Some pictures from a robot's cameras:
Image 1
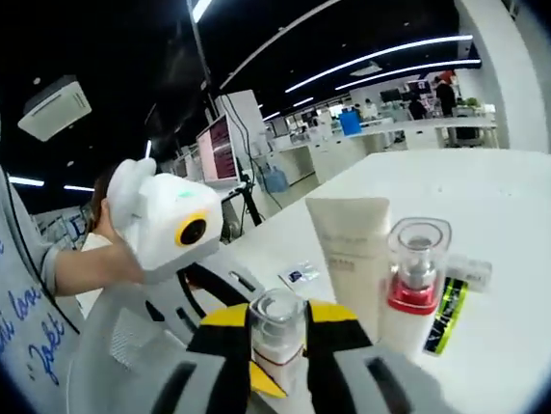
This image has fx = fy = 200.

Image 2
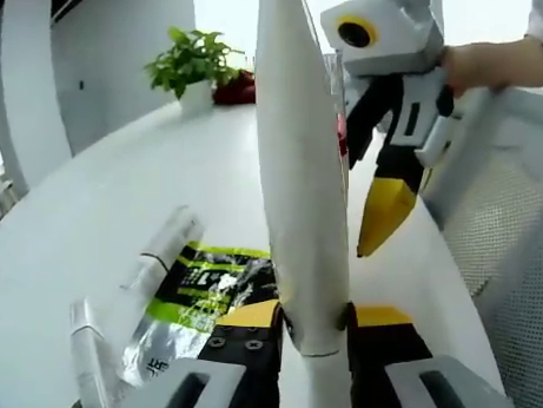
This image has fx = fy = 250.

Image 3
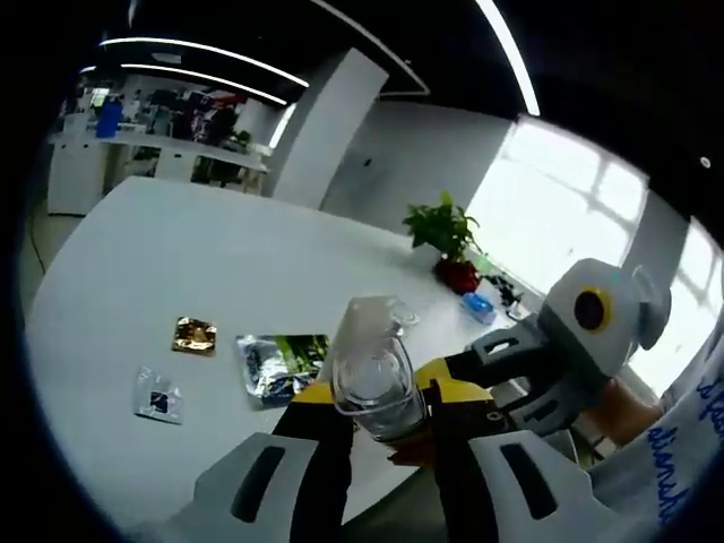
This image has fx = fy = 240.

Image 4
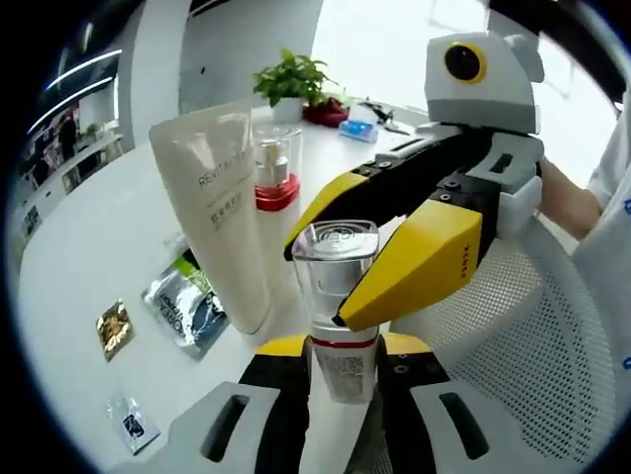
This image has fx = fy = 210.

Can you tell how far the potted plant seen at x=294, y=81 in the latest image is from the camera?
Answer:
around 71.7 cm
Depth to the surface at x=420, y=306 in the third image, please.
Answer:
around 71.3 cm
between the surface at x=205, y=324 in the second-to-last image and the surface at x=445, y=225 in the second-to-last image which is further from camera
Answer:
the surface at x=445, y=225 in the second-to-last image
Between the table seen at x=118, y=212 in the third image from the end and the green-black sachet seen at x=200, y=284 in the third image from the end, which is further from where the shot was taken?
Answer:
the table
